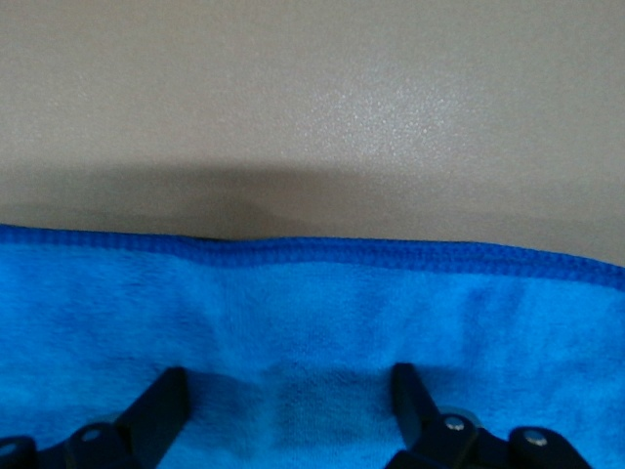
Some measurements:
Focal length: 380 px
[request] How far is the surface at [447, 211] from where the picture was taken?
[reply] 13.1 cm.
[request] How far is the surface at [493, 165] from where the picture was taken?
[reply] 12.8 cm.
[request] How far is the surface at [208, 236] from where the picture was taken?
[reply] 13.4 cm.
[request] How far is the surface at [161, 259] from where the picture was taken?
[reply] 12.5 cm.
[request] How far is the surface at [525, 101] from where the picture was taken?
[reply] 12.4 cm.
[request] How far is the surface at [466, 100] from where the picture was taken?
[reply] 12.4 cm.
